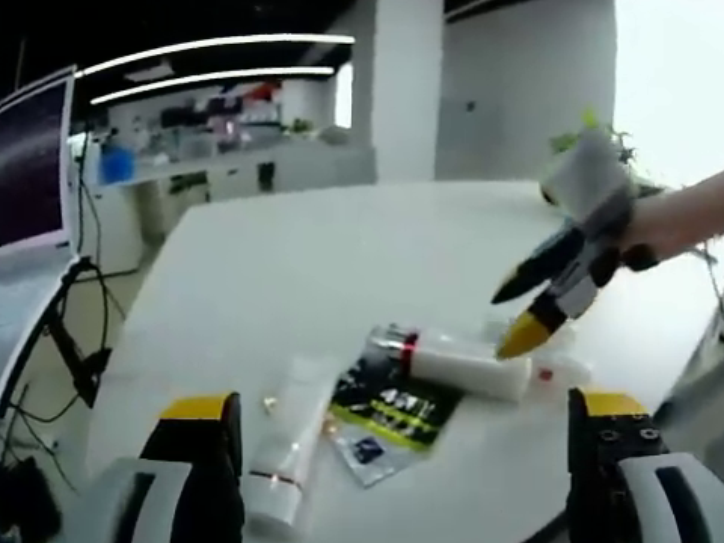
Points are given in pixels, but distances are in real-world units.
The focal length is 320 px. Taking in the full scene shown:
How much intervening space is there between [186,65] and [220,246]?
5210 millimetres

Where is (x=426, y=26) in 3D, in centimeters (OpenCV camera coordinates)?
(53.6, -228.8, 230.6)

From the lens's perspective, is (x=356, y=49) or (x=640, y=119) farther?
(x=356, y=49)

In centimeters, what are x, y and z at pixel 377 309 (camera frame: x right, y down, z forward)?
(2.2, 5.3, 44.1)

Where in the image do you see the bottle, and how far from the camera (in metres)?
[462, 362], 0.284 metres

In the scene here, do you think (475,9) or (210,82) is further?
(210,82)

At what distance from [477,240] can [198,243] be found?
64.7cm

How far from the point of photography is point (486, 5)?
2318 millimetres

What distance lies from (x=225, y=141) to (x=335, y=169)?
158.90 inches

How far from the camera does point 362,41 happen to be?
97.05 inches

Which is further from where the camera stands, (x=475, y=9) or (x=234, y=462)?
(x=475, y=9)

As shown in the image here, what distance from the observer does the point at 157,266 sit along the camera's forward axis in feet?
1.886

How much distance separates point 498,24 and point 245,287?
11.326ft

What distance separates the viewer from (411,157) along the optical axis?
2920mm

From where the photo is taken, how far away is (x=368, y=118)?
2.660m

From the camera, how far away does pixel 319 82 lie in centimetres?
487.1

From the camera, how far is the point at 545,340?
0.216 m

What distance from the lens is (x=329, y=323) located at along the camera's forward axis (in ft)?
1.358
